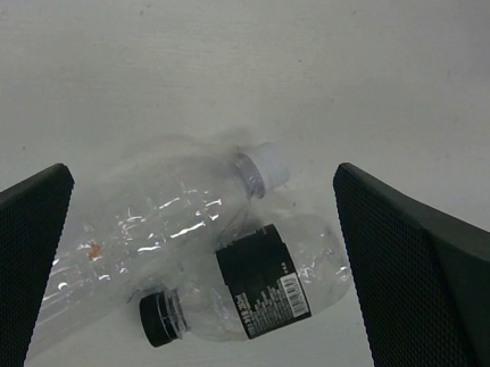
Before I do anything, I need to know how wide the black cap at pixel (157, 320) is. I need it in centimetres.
Close to 1.7 centimetres.
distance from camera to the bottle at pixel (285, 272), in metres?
It's roughly 0.264 metres from the lens.
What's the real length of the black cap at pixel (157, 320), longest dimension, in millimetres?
It's about 30 millimetres long.
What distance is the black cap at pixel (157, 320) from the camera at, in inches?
I'd estimate 10.8 inches.
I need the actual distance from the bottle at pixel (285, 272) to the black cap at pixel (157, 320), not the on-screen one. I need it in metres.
It's about 0.086 metres.
